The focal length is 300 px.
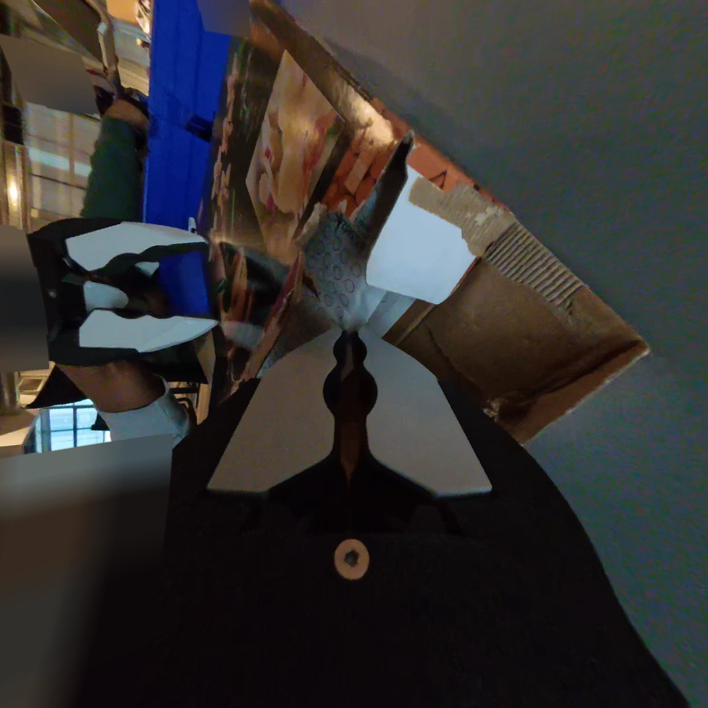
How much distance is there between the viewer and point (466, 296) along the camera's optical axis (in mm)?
124

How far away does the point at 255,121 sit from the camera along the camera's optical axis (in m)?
0.165

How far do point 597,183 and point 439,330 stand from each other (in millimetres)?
70

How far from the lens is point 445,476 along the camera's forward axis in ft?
0.218

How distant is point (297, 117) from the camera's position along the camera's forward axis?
0.127 m

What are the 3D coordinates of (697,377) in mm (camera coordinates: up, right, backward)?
(-6, 84, -72)

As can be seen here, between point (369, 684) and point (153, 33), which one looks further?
point (153, 33)

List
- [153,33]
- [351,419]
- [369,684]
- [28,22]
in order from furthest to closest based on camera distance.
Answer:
[28,22] > [153,33] > [351,419] > [369,684]

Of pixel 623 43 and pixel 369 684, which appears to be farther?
pixel 623 43

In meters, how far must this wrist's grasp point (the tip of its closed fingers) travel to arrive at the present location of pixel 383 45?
0.172

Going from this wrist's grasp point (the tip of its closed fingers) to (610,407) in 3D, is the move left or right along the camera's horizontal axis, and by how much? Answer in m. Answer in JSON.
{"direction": "right", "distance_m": 0.075}

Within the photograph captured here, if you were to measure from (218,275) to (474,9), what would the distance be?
194 mm

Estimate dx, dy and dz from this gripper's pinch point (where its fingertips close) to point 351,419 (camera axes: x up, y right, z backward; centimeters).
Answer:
(-4.5, 0.0, -1.2)

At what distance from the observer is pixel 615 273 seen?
8.6 cm

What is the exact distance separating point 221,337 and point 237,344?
36 millimetres

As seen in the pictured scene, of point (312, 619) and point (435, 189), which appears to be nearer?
point (312, 619)

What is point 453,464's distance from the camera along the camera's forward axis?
0.069 metres

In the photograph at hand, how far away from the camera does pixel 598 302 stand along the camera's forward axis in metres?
0.088

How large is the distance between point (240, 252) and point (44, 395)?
111.3cm

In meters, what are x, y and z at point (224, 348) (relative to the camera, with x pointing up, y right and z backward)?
(0.004, -0.090, -0.207)

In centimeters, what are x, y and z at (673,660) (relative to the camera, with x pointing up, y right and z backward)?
(-7.6, 7.9, -7.3)

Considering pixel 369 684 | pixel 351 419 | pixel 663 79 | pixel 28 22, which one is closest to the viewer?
pixel 369 684

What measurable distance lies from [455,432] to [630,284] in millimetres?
65

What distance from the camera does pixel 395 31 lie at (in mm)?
164

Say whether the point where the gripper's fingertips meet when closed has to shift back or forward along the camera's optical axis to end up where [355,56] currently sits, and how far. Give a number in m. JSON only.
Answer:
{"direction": "forward", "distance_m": 0.052}

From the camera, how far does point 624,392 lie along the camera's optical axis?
0.083 meters

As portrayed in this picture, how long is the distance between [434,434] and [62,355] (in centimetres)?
25.2
